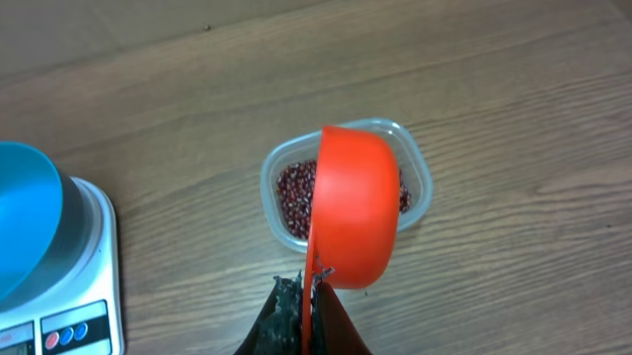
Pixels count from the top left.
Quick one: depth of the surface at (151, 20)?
approximately 47.5 cm

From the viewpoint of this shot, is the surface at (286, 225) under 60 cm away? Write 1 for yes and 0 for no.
1

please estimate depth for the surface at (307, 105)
approximately 43.8 cm

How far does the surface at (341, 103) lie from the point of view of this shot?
approximately 43.7 cm

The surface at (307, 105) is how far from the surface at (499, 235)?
approximately 27.6 cm

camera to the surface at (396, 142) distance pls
approximately 34.0 cm

